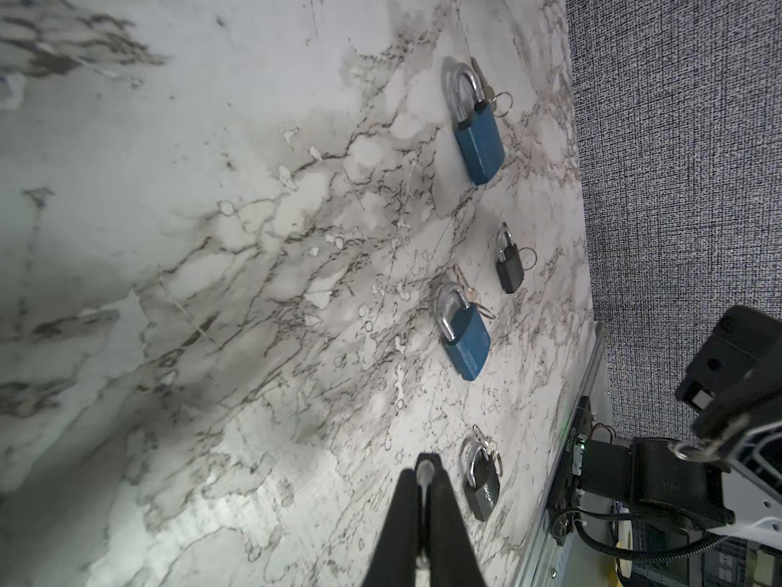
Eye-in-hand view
Relative to the camera, the black padlock near (509, 265) sits at a depth of 27.8 cm.
Relative to the camera, the steel shackle near (450, 288) sits at a depth of 20.5 cm.
Relative to the camera, the blue padlock near (467, 341) sits at a depth of 21.2 cm.
The maximum extent of the blue padlock near (467, 341) is roughly 6.4 cm.
The vector from the black padlock near (509, 265) to the steel shackle near (450, 288) has a length of 9.4 cm.
